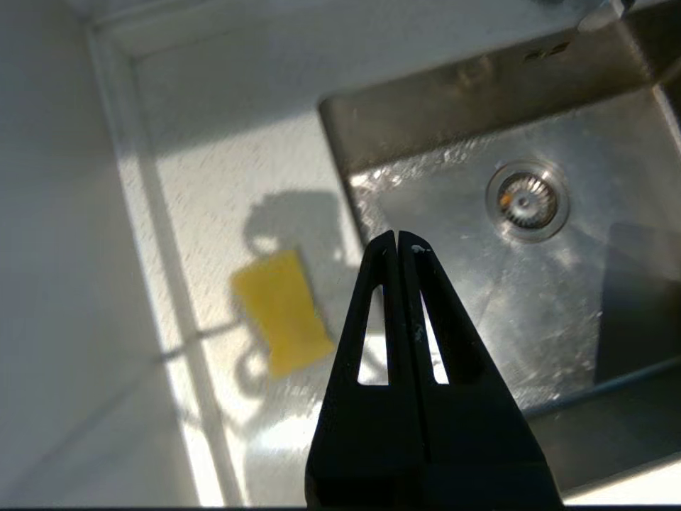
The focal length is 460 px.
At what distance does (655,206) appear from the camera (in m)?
0.611

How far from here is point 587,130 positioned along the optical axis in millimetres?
632

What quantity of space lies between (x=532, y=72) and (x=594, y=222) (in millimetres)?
236

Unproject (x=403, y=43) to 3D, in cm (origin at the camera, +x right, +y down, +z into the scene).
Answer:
(6.0, -20.3, 44.2)

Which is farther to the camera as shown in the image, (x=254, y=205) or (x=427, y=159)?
(x=427, y=159)

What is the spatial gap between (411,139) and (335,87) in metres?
0.179

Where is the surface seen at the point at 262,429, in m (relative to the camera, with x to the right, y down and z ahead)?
(-0.063, 0.142, 0.375)

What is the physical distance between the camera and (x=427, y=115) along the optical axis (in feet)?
1.734

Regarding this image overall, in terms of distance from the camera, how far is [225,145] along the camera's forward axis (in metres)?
0.421

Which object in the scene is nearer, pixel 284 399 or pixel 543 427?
pixel 284 399

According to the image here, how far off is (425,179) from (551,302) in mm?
238

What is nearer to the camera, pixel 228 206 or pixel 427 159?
pixel 228 206

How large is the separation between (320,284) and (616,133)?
50.6 cm

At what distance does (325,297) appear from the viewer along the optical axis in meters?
0.386

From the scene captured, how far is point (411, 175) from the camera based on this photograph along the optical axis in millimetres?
640

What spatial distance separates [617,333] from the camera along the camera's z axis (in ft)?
1.937

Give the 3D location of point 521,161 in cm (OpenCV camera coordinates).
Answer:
(25.1, -13.0, 63.2)

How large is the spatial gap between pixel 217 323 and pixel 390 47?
0.991ft

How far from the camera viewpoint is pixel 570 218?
61.8 centimetres

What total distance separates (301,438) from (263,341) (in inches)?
3.28

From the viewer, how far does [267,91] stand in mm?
429
